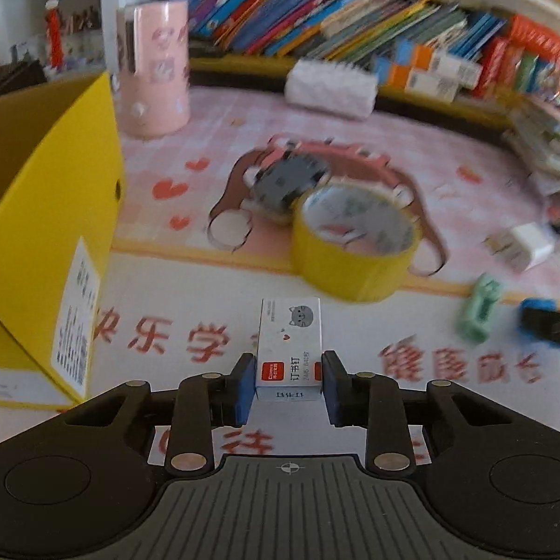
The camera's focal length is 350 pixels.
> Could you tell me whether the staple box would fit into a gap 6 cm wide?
yes
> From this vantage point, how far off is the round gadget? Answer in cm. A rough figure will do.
26 cm
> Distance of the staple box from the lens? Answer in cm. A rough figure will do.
14 cm
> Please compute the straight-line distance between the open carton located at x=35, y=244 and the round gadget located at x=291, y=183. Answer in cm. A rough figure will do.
19 cm
